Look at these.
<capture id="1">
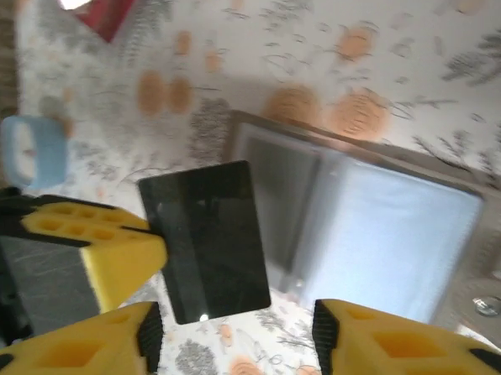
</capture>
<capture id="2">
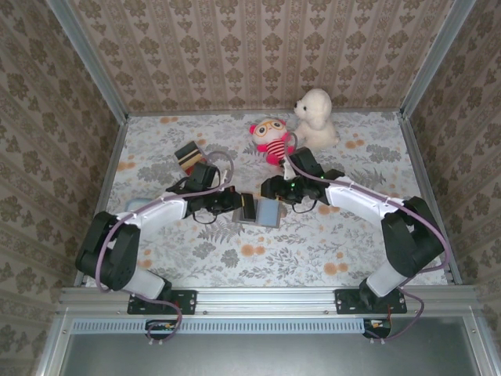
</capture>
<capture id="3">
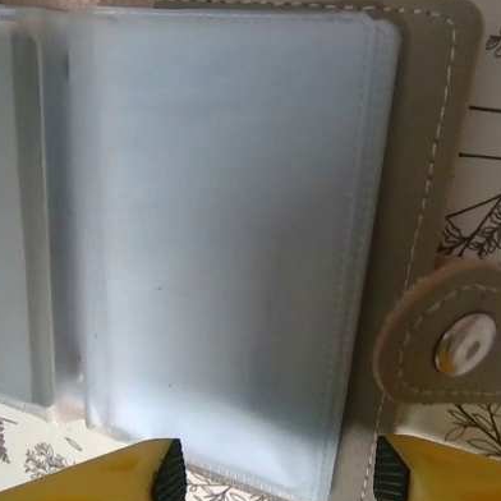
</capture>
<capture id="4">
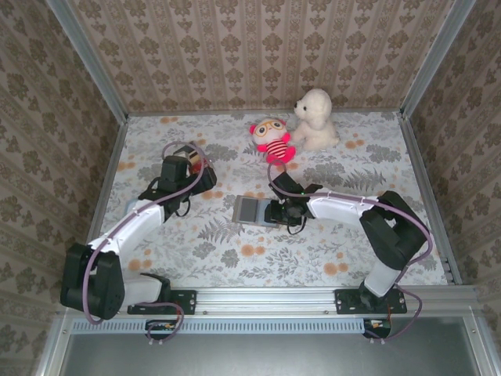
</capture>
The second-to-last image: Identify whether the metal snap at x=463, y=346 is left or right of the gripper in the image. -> right
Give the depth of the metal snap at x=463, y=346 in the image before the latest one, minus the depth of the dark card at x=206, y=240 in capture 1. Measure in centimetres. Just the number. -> -7.6
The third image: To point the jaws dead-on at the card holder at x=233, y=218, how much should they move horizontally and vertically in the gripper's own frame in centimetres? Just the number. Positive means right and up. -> -0.9, +4.1
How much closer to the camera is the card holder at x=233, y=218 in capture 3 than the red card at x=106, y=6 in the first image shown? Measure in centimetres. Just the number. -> 18.8
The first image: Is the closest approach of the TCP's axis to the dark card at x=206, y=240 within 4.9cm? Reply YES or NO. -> YES
